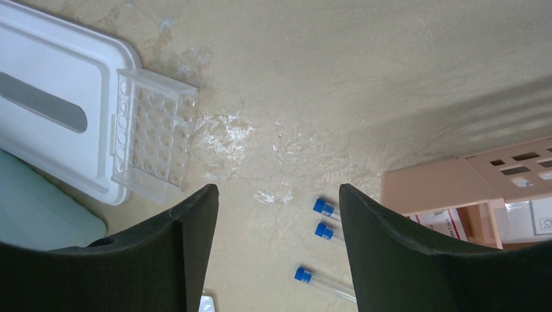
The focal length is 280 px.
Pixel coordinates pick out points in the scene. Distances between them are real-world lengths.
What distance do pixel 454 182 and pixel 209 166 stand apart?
24.0 centimetres

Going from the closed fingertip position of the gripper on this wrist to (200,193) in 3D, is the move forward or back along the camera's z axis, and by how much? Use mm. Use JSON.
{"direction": "back", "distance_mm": 22}

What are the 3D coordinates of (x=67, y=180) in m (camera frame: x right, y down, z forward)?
(-0.300, 0.028, 0.393)

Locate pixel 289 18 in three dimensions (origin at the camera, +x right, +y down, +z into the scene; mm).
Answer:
(8, -127, 251)

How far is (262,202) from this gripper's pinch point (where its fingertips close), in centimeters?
16.9

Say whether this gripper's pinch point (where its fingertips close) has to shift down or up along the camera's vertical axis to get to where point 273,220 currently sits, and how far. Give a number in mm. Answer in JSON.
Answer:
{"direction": "down", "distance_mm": 52}

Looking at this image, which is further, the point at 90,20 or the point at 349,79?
the point at 90,20

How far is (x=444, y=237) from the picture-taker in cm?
7.9

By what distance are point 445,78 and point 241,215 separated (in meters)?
0.24

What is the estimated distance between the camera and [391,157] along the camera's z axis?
0.837ft

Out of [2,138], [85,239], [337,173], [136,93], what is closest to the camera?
[337,173]

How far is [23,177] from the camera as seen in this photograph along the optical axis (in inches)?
16.09

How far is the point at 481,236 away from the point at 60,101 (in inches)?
18.89

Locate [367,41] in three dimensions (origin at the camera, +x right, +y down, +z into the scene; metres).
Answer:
(0.072, -0.100, 0.235)

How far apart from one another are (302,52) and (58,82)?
0.31 metres

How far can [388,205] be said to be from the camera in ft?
0.65

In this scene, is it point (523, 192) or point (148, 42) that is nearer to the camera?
point (523, 192)

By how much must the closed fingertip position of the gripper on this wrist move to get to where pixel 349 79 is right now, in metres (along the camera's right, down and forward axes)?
(0.061, -0.087, 0.099)

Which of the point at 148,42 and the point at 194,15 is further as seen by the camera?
the point at 148,42

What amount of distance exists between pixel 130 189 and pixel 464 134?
0.37 m

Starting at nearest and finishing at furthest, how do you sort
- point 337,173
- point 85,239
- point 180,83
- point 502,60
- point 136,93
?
point 502,60, point 337,173, point 180,83, point 136,93, point 85,239

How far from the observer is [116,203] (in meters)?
0.38

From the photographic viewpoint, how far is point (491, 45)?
0.21 meters

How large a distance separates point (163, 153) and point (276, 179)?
14.6 cm

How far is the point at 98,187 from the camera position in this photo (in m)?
0.38

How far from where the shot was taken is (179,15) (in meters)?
0.28

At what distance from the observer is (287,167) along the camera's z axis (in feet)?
0.96
